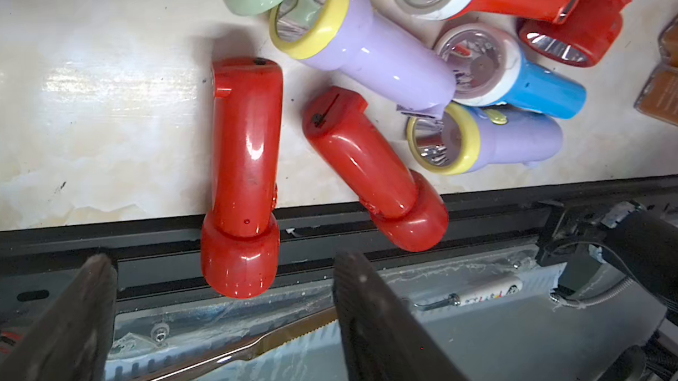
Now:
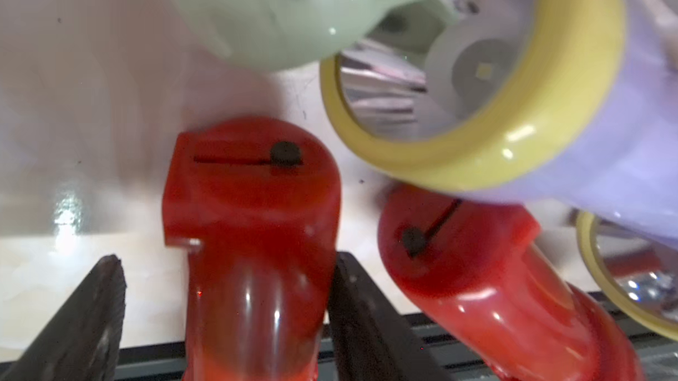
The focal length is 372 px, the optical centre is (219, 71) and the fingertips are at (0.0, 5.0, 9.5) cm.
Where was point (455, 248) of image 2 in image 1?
[333, 118]
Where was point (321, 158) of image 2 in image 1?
[274, 63]
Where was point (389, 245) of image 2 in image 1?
[307, 125]
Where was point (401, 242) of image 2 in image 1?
[312, 121]
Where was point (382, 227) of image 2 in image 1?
[304, 119]
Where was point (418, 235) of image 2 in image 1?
[319, 116]
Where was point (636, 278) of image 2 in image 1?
[429, 147]
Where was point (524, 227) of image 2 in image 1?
[362, 104]
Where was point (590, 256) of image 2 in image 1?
[411, 140]
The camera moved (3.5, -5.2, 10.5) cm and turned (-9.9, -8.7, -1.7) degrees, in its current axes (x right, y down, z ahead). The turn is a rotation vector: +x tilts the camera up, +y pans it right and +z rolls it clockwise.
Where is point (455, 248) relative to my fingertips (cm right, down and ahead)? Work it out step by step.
Same point in image 1: (333, 118)
Lens distortion: small
With the camera's turn undone = (333, 118) rotated by (9.9, 8.7, 1.7) degrees = (397, 59)
Parallax in y = 59 − 248 = -189 px
Pixels from centre = 59 − 71 = -12 px
Depth = (focal length × move down − pixels from centre × move ahead) ÷ parallax = (372 × (-5.2) − (-12) × 10.5) ÷ (-189) = (-1934.4 − (-126)) ÷ (-189) = -1808.4 ÷ (-189) = 9.6 cm
Right of the camera ≈ 6.1 cm
Down from the camera ≈ 4.3 cm
Offset = (right, down, depth) − fingertips = (6.1, 4.3, 9.6) − (0.0, 5.0, 9.5) = (6.1, -0.7, 0.1) cm
Is that point where the fingertips would close? no
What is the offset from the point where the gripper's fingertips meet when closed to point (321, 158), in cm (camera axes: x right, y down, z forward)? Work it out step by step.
Same point in image 1: (274, 63)
Lens distortion: small
With the camera's turn undone = (274, 63) rotated by (9.9, 8.7, 1.7) degrees = (337, -1)
Parallax in y = -1 − 158 = -159 px
Pixels from centre = -1 − 71 = -72 px
Depth = (focal length × move down − pixels from centre × move ahead) ÷ parallax = (372 × (-5.2) − (-72) × 10.5) ÷ (-159) = (-1934.4 − (-756)) ÷ (-159) = -1178.4 ÷ (-159) = 7.4 cm
Right of the camera = (x − centre x) × depth ÷ focal length = (321 − 219) × 7.4 ÷ 372 = 2.0 cm
Down from the camera = (y − centre y) × depth ÷ focal length = (158 − 71) × 7.4 ÷ 372 = 1.7 cm
Offset = (right, down, depth) − fingertips = (2.0, 1.7, 7.4) − (0.0, 5.0, 9.5) = (2.0, -3.3, -2.1) cm
Is that point where the fingertips would close? no
